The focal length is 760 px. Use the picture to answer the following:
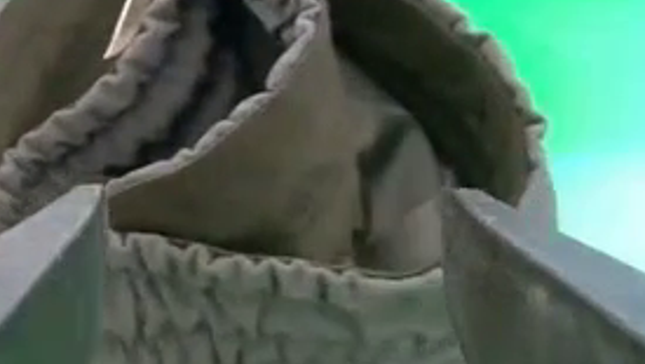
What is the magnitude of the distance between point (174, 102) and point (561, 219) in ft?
0.569

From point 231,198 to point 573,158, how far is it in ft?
0.658

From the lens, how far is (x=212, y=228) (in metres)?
0.157

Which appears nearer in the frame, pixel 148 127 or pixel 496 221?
pixel 496 221

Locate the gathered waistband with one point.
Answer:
[247, 299]

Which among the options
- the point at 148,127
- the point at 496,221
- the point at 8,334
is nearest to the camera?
the point at 8,334

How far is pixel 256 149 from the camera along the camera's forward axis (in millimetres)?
145

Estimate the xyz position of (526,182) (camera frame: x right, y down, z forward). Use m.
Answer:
(0.038, -0.001, 0.155)

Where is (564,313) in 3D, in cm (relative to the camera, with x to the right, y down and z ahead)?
(2.3, 1.2, 8.1)

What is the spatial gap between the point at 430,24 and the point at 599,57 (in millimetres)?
218

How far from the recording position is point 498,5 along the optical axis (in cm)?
38.3

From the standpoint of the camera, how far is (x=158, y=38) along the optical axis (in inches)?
6.34

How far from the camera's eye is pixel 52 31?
19.3 cm

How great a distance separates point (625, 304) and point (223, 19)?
115mm

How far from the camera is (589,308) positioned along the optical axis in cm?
7.7

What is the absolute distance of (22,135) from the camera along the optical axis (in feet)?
0.621

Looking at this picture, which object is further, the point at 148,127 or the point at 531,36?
the point at 531,36

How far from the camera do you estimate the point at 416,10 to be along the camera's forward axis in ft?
0.543
